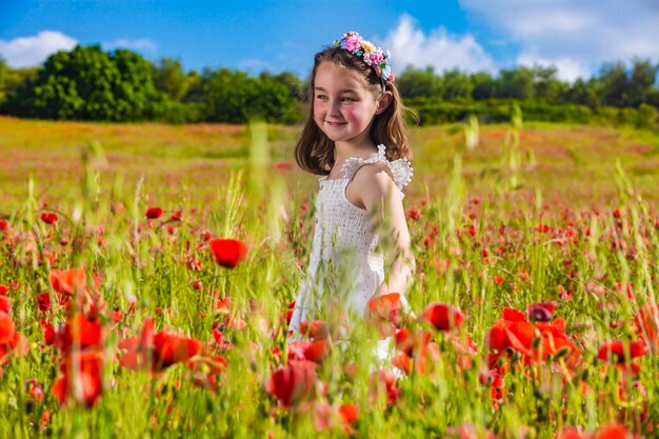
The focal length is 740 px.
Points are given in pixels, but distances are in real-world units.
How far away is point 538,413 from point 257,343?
0.63 meters

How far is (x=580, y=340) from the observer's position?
224cm

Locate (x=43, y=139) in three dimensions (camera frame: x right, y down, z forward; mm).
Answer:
(-12954, -3626, 33406)

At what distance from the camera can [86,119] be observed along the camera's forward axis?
6056 cm

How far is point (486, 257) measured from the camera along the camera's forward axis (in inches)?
134

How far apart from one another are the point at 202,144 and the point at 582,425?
107ft

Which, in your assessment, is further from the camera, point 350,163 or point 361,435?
point 350,163

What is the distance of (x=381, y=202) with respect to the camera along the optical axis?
2.65 meters

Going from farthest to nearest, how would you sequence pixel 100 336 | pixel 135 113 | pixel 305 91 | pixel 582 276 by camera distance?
pixel 135 113
pixel 305 91
pixel 582 276
pixel 100 336

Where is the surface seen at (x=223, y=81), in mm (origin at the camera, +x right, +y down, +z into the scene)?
(-10451, -13623, 72812)

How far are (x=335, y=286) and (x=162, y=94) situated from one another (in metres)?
65.4

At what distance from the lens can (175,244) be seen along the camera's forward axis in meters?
4.04

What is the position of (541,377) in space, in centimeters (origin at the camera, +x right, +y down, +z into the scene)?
(38, 29, 133)

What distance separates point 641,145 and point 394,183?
3374cm

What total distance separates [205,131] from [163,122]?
21.5 meters

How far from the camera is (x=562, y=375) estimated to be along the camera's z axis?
5.29 feet

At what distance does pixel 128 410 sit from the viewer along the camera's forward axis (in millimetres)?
1251

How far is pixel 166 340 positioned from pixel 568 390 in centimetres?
81

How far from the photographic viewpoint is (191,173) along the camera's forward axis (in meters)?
15.5

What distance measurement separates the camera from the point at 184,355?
4.20 feet

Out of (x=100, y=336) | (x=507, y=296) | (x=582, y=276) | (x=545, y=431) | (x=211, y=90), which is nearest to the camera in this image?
(x=100, y=336)

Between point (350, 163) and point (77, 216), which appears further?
point (350, 163)
